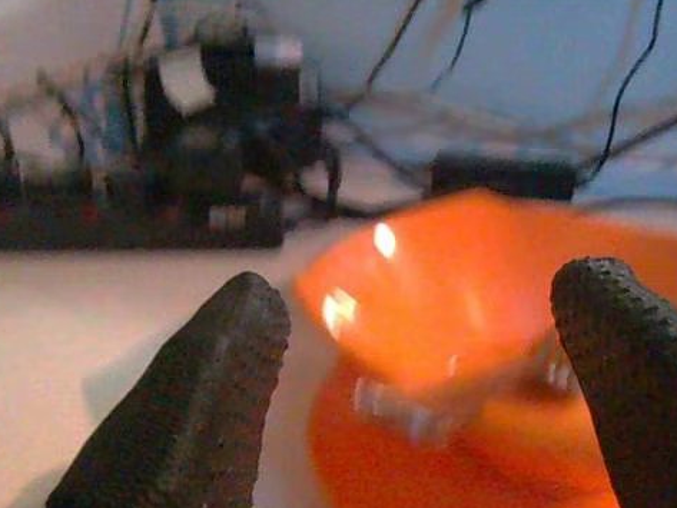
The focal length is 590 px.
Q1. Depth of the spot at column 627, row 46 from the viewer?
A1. That's 49.6 cm.

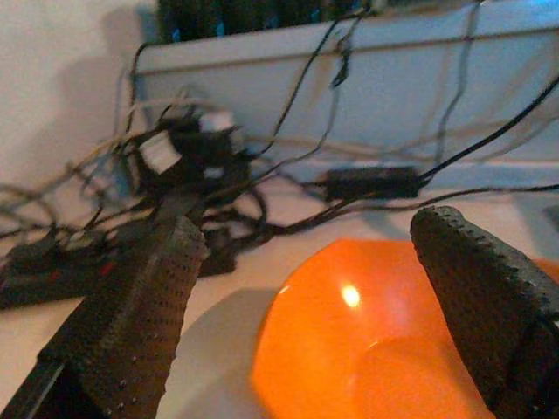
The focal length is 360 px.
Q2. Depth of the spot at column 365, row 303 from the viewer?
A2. That's 25.6 cm.

